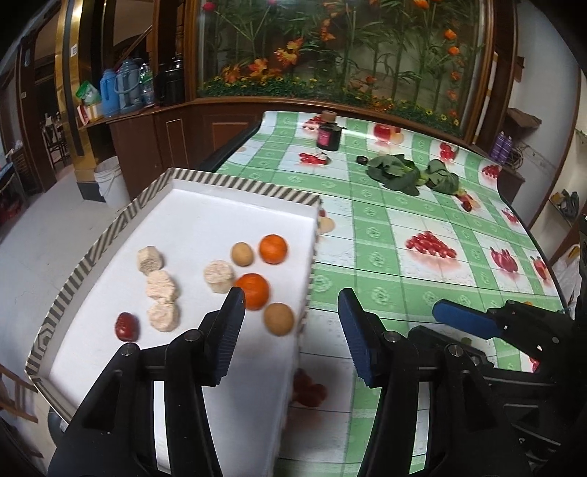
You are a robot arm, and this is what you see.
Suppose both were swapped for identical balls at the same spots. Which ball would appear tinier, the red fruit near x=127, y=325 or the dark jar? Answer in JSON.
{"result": "the dark jar"}
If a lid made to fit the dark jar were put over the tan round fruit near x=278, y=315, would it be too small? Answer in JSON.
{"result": "no"}
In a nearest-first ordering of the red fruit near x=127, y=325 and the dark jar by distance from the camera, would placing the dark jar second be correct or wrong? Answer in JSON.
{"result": "correct"}
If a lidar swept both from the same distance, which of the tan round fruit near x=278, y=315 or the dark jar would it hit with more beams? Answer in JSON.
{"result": "the dark jar"}
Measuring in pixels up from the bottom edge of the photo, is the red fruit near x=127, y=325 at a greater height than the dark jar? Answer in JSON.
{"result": "no"}
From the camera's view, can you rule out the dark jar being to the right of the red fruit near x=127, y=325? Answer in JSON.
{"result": "no"}
